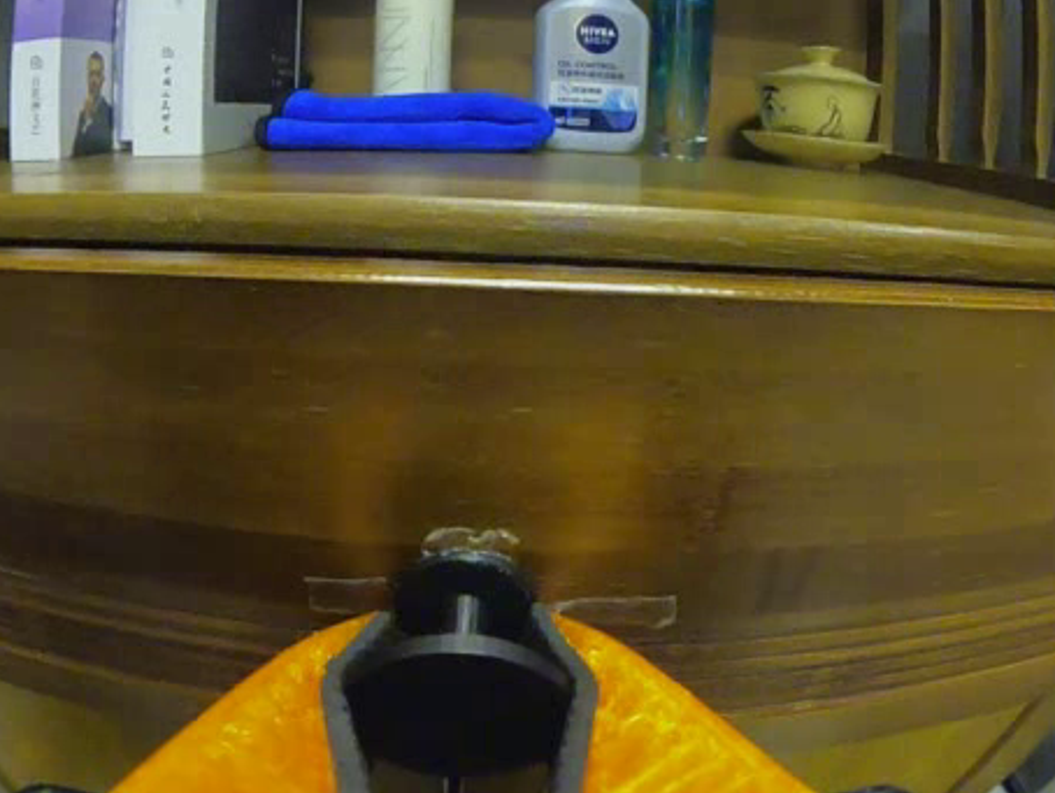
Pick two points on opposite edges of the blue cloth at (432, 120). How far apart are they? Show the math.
Actual size ≈ 13.1 cm
Opposite edges: (263, 120), (551, 120)
Size in the image = 551 − 263 = 288 px
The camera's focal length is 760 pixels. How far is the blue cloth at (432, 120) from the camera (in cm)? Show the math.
Depth = focal length × actual size ÷ size in the image = 760 × 13.1 ÷ 288 = 34.6 cm
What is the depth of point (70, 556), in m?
0.15
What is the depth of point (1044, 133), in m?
0.28
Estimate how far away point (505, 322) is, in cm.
13.1
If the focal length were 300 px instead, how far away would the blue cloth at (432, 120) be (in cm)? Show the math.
Depth = focal length × actual size ÷ size in the image = 300 × 13.1 ÷ 288 = 13.6 cm
